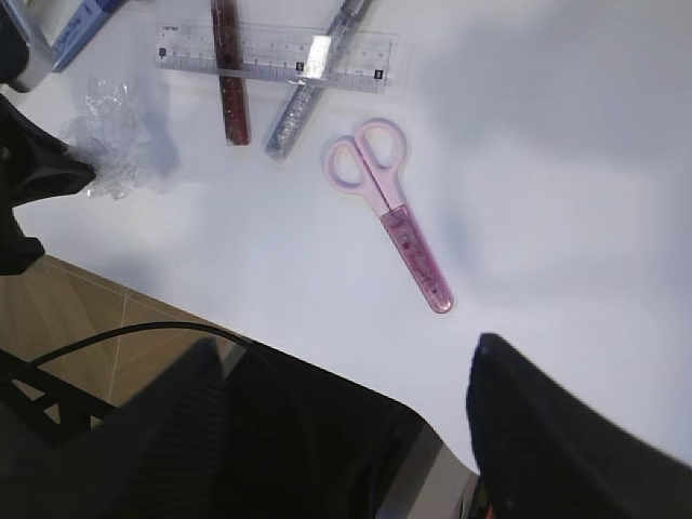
Input: how far apart pixel (x=101, y=190) and pixel (x=251, y=337)
[centimeters] Leave out the unit.
Output: 15.8
Input: pixel (x=646, y=399) or pixel (x=289, y=280) nearer to camera
Output: pixel (x=646, y=399)
Input: Give me the range from the camera to pixel (x=101, y=190). [centimeters] Leave out the unit.
Output: 39.7
Input: Which is at a greater distance from the camera, pixel (x=279, y=444) or pixel (x=211, y=217)?
Output: pixel (x=279, y=444)
